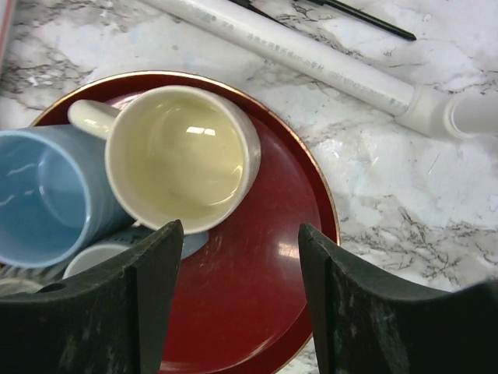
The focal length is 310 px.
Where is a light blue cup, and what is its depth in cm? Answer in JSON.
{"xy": [59, 206], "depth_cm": 27.4}
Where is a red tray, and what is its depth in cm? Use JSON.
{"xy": [239, 321], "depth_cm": 29.8}
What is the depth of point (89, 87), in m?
0.24
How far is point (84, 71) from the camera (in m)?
0.26
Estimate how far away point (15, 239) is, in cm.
21.5
